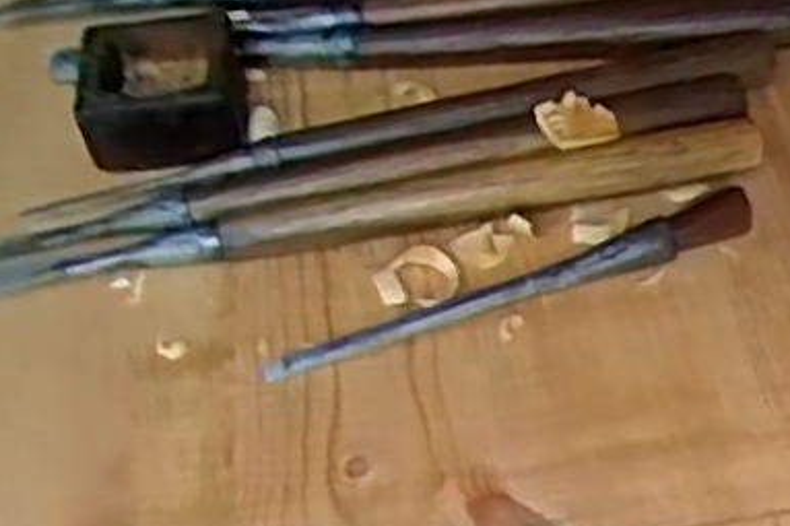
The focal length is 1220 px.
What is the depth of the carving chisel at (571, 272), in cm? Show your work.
Edges: (264, 380), (751, 206)
Real size: about 14.7 cm
Size in the image = sqrt((751 - 264)^2 + (380 - 206)^2) = 517 px
Distance from the camera = focal length * real size / size in the image = 1220 * 14.7 / 517 = 34.7 cm
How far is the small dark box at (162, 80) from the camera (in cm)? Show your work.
Edges: (74, 91), (248, 90)
Real size: about 5.6 cm
Size in the image = sqrt((248 - 74)^2 + (91 - 90)^2) = 174 px
Distance from the camera = focal length * real size / size in the image = 1220 * 5.6 / 174 = 39.3 cm
